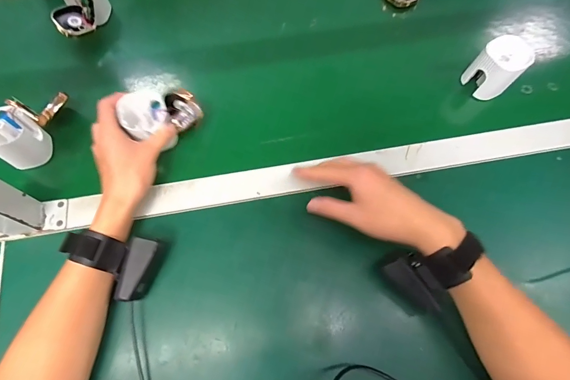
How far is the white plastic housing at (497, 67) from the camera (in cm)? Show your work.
Edge pixels: (472, 96), (528, 43)
True size ≈ 10.9 cm
Apparent size = sqrt((528 - 472)^2 + (96 - 43)^2) = 77 px
Focal length ≈ 330 px
Distance = focal length * true size / apparent size = 330 * 10.9 / 77 = 46.7 cm
